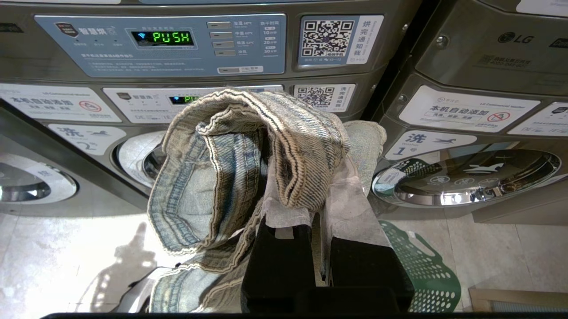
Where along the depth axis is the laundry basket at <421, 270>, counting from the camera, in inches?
Estimated at 45.1 in.
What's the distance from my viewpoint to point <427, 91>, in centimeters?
Depth: 47.0 cm.
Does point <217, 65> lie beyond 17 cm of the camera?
Yes
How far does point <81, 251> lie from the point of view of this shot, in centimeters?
Looks like 127.0 cm.
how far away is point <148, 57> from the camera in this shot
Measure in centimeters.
It's 37.9 cm away.
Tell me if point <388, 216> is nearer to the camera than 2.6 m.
Yes
